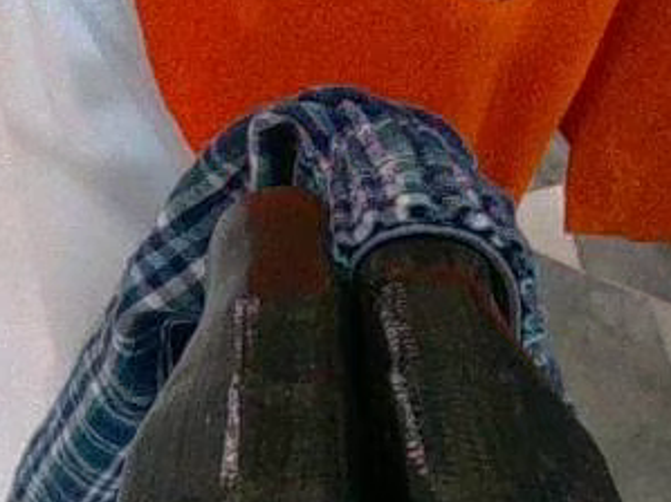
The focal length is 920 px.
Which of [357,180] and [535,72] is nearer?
[357,180]

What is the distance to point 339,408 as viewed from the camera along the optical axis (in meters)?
0.06

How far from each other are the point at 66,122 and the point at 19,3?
0.03 m

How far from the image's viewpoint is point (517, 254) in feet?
0.27

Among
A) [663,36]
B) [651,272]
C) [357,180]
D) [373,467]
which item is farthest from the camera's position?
[651,272]

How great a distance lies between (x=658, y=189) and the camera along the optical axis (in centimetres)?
44.6

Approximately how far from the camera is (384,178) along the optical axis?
86 millimetres

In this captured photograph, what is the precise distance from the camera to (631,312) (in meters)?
0.96

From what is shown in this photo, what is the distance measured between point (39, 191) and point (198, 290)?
107 mm

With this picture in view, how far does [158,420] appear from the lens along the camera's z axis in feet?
0.22

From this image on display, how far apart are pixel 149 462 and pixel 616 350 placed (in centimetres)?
92.9

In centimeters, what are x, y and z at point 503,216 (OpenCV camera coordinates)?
(1.5, -0.3, 8.4)

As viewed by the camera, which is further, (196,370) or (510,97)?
(510,97)

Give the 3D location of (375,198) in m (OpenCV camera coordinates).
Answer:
(0.004, -0.005, 0.083)

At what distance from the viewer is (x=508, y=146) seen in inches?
17.40

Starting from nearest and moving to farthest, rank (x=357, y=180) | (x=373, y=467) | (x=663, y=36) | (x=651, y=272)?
(x=373, y=467), (x=357, y=180), (x=663, y=36), (x=651, y=272)

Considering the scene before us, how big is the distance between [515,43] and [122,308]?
0.30 m

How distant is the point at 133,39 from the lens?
0.19 m

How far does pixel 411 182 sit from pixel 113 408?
0.237ft

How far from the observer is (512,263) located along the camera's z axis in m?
0.08

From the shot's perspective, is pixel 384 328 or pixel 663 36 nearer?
pixel 384 328

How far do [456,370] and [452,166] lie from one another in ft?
0.09

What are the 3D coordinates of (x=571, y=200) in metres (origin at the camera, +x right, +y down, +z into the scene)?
(0.123, -0.027, 0.486)
